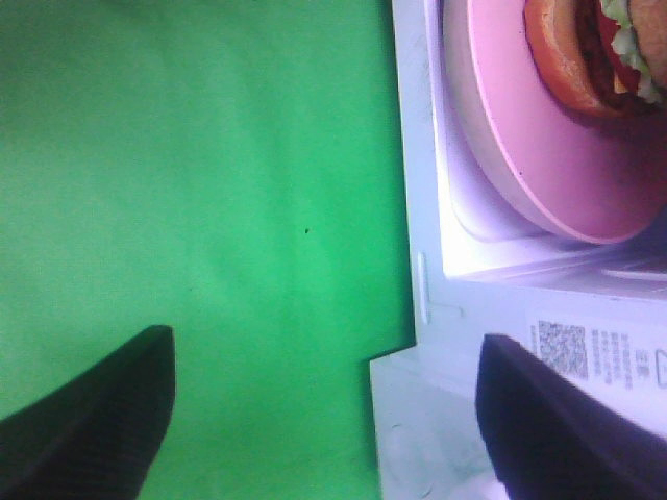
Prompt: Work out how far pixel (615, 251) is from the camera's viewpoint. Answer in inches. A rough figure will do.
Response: Depth: 13 inches.

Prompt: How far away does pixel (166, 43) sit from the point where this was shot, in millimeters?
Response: Looks like 248 millimeters.

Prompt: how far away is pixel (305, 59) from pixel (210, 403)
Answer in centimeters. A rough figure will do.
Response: ~19 centimeters

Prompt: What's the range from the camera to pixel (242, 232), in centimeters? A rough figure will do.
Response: 27 centimeters from the camera.

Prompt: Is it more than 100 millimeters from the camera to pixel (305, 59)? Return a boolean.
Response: True

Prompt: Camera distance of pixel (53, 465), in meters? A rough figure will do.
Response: Roughly 0.06 meters from the viewpoint.

